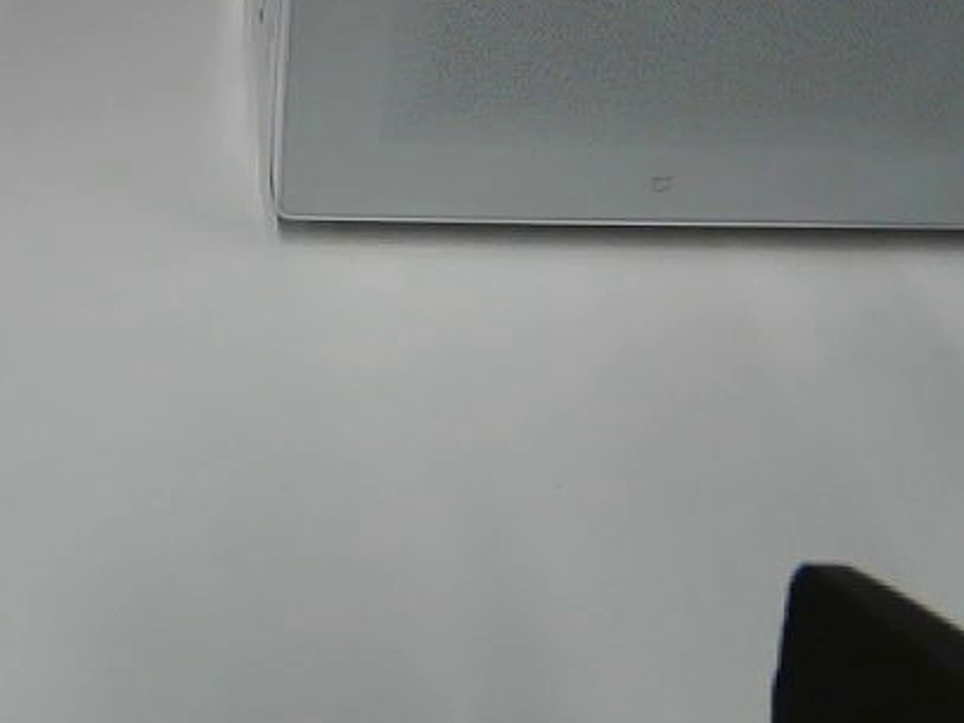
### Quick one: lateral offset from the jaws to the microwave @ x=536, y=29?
Right: 9.0 cm

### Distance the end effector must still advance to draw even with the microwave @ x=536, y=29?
Roughly 36.5 cm

